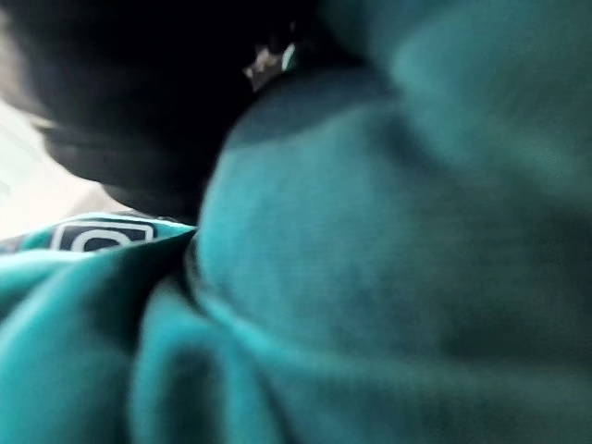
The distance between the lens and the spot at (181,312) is 66 mm.
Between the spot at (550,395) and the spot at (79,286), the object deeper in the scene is the spot at (79,286).
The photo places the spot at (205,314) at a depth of 66 mm.
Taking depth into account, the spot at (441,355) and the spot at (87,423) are 60 mm apart.
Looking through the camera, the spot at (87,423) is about 48 mm away.
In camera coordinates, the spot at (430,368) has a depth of 49 mm.
